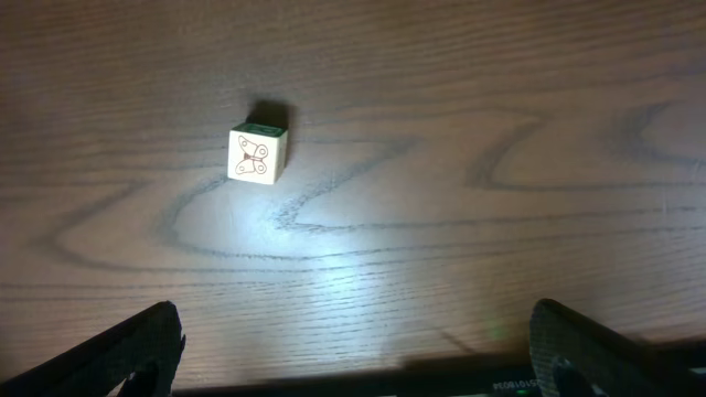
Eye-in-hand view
How far ahead along the tool axis is the block from the TCP? (in inches)
5 inches

Is the closest approach of the TCP's axis to the block within 0.9 inches? (Y/N)
N

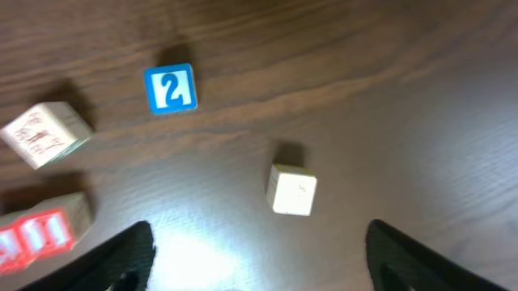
How far ahead along the tool axis is the block at column 292, row 183 from the TCP? (in inches)
4 inches

Is the closest approach of the TCP's axis to the block at column 292, row 183 within 0.8 inches? (Y/N)
N

